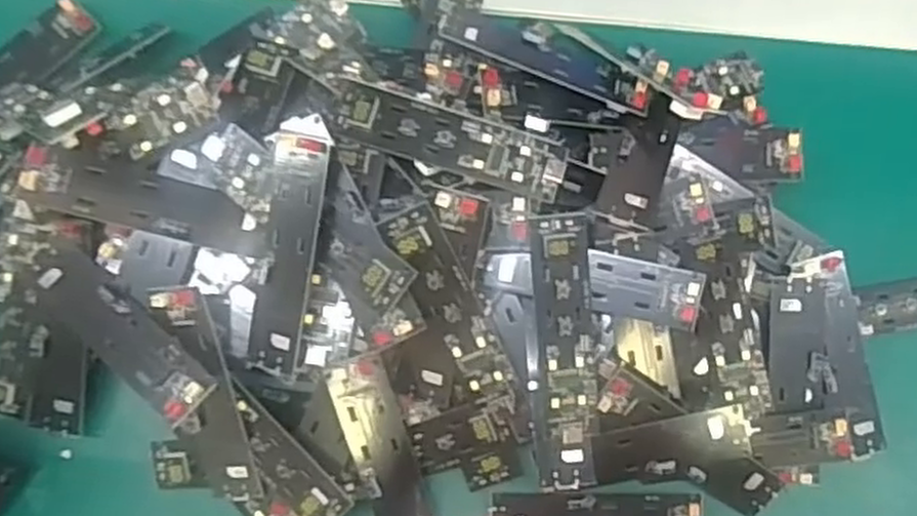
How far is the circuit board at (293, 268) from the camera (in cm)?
31.1
